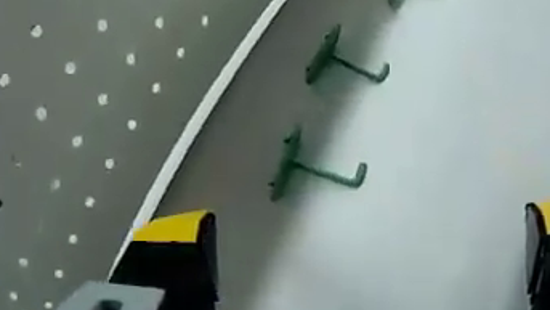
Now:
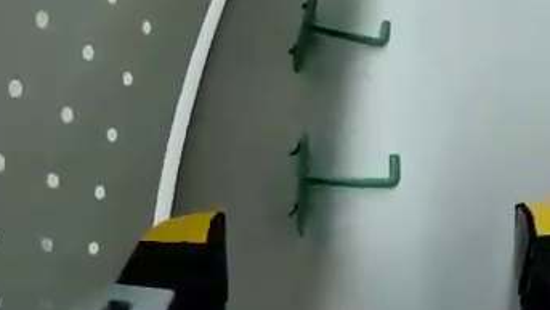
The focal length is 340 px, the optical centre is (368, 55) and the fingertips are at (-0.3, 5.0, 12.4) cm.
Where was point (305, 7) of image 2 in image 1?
[327, 38]
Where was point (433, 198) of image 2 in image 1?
[386, 204]
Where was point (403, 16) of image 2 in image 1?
[405, 63]
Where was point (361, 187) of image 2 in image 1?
[332, 180]
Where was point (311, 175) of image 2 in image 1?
[297, 160]
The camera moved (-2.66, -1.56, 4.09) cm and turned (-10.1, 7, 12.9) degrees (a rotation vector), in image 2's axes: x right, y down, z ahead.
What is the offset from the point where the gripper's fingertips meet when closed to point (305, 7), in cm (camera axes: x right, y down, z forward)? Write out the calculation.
Match in image 1: (327, 38)
Lens distortion: small
Corrected for the turn = (327, 38) rotated by (10.1, -7, -12.9) degrees = (273, -9)
Disparity in x = 273 - 305 = -32 px
Pixels from centre = 273 - 368 = -95 px
Depth = (focal length * move right - pixels from centre * move ahead) / disparity = (340 * (-2.66) - (-95) * 4.09) / (-32) = (-904.4 - (-388.55)) / (-32) = -515.85 / (-32) = 16.1 cm
Right of the camera = (x - centre x) * depth / focal length = (305 - 368) * 16.1 / 340 = -3.0 cm
Down from the camera = (y - centre y) * depth / focal length = (7 - 55) * 16.1 / 340 = -2.3 cm
Offset = (right, down, depth) - fingertips = (-3.0, -2.3, 16.1) - (-0.3, 5.0, 12.4) = (-2.7, -7.3, 3.7) cm
Between the fingers? no
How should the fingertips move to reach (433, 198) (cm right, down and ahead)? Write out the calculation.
Match in image 1: (386, 204)
Lens distortion: noticeable, but triangulation still works here
Corrected for the turn = (386, 204) rotated by (10.1, -7, -12.9) degrees = (369, 134)
Disparity in x = 369 - 433 = -64 px
Pixels from centre = 369 - 368 = 1 px
Depth = (focal length * move right - pixels from centre * move ahead) / disparity = (340 * (-2.66) - 1 * 4.09) / (-64) = (-904.4 - 4.09) / (-64) = -908.49 / (-64) = 14.2 cm
Right of the camera ≈ 3.0 cm
Down from the camera ≈ 6.4 cm
Offset = (right, down, depth) - fingertips = (3.0, 6.4, 14.2) - (-0.3, 5.0, 12.4) = (3.3, 1.4, 1.8) cm
Between the fingers? no
